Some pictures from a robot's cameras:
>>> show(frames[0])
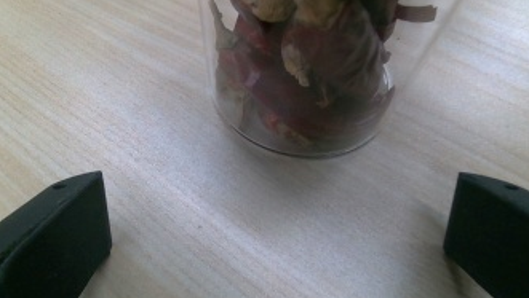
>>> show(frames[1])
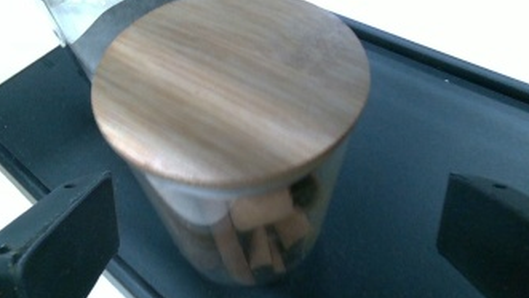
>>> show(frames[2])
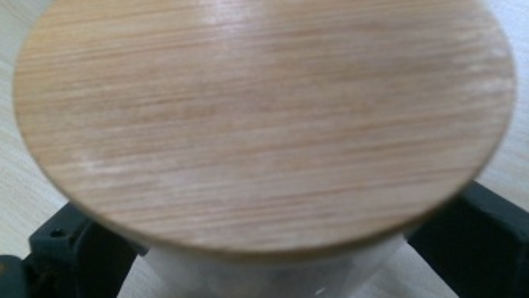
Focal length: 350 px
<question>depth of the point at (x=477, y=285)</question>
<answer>Approximately 2.7 in.</answer>
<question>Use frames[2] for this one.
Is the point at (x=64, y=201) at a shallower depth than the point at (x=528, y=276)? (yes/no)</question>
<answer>No.</answer>
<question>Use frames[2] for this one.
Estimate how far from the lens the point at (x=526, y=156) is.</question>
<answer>Approximately 5.6 in.</answer>
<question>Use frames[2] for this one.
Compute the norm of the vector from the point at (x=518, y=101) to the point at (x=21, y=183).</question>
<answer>Approximately 8.4 in.</answer>
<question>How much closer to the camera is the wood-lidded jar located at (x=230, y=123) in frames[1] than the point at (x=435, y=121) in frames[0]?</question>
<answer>1.7 in.</answer>
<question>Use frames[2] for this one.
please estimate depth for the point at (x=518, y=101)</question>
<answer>Approximately 6.3 in.</answer>
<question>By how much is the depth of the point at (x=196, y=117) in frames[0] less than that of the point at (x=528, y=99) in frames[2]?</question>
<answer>1.7 in.</answer>
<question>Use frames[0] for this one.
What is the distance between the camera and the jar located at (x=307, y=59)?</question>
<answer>Approximately 3.1 in.</answer>
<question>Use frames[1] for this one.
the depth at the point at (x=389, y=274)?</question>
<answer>Approximately 5.5 in.</answer>
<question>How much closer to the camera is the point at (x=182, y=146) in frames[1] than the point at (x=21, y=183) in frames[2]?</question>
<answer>2.3 in.</answer>
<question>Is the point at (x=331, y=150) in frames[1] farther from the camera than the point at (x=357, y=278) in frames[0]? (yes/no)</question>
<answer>No.</answer>
